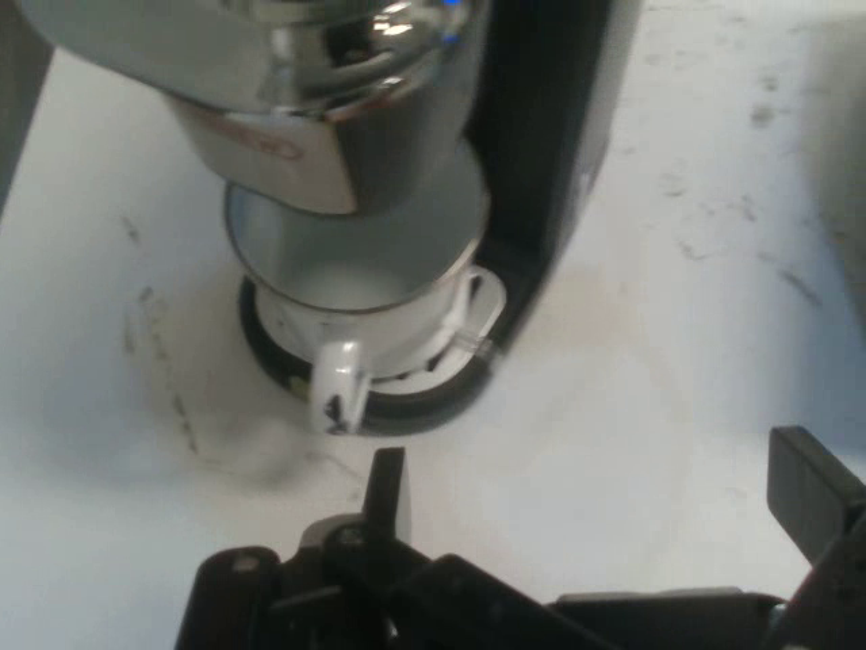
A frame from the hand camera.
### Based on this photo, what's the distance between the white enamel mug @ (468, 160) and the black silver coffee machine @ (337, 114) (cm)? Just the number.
11.2

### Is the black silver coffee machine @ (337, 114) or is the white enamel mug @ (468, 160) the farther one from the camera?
white enamel mug

